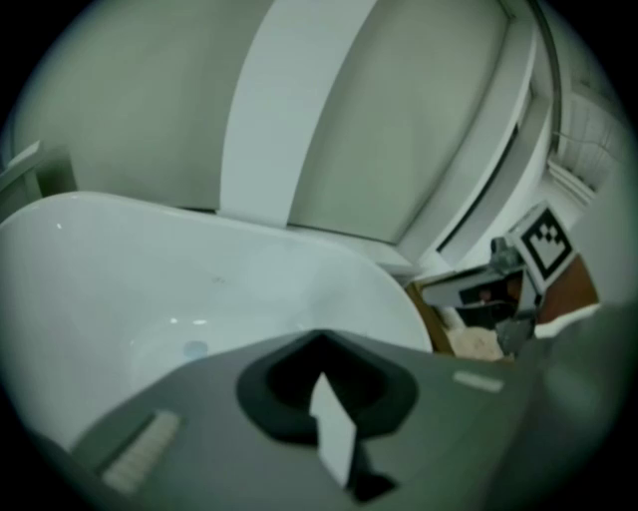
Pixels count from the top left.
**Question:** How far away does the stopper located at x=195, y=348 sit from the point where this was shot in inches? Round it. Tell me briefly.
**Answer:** Somewhere near 16 inches.

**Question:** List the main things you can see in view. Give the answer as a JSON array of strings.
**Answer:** ["white bathtub", "wall", "gripper", "black-and-white square marker"]

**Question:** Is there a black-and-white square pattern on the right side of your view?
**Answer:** Yes, there is a black-and-white square pattern on the right.

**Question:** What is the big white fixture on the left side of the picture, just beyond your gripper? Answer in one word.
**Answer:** Bathtub

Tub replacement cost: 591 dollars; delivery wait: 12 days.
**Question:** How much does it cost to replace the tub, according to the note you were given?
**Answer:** Replacing the tub costs 591 dollars.

